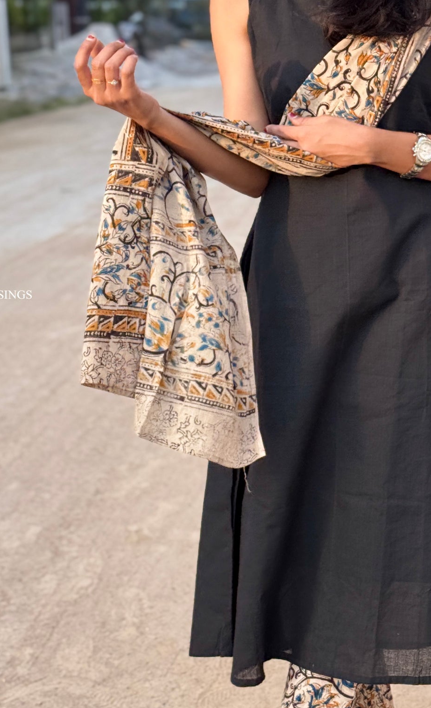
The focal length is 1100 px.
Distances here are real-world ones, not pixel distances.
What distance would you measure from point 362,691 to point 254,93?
1.15 meters

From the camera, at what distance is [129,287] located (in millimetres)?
1826

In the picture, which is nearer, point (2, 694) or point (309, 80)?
point (309, 80)

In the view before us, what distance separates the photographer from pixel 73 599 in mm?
3099

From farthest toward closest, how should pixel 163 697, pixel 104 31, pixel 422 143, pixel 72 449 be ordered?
pixel 104 31 → pixel 72 449 → pixel 163 697 → pixel 422 143

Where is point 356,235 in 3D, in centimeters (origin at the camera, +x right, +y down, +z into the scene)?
(24, -20, 186)

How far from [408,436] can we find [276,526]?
29cm

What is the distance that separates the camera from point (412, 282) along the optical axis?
72.7 inches

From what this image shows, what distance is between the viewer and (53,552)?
132 inches

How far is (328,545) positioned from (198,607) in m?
0.30

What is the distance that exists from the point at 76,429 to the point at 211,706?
1866 mm

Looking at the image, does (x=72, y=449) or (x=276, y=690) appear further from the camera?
(x=72, y=449)

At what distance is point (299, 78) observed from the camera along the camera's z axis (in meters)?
1.89

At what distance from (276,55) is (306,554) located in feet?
2.92

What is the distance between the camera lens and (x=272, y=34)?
1902 mm

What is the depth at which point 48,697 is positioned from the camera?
8.70ft

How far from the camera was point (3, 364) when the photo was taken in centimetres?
503

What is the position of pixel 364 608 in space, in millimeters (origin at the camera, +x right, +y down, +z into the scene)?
(258, 440, 1907)

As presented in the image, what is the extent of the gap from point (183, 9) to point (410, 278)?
37.3 meters

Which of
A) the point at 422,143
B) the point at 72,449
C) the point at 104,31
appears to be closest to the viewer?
the point at 422,143

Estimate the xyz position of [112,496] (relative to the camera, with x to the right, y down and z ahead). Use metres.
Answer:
(-0.35, 0.48, 3.75)

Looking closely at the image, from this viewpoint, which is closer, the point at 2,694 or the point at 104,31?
the point at 2,694

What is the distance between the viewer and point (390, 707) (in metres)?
2.17
